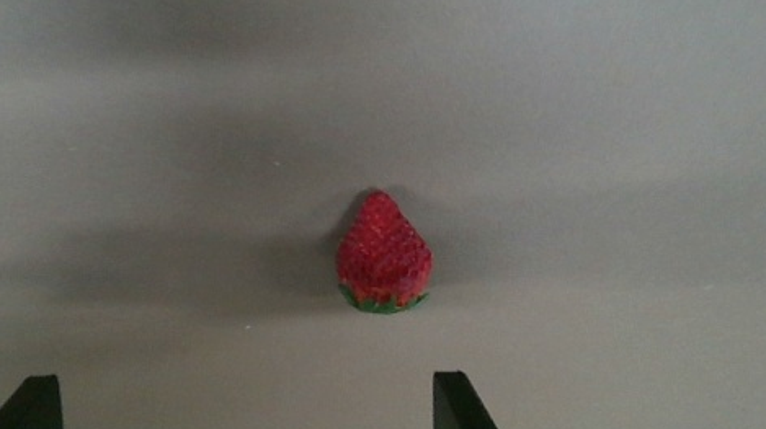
How broad is the small red strawberry near (386, 260)?
A) 0.8 cm
B) 3.1 cm
C) 0.4 cm
D) 1.6 cm
-> B)
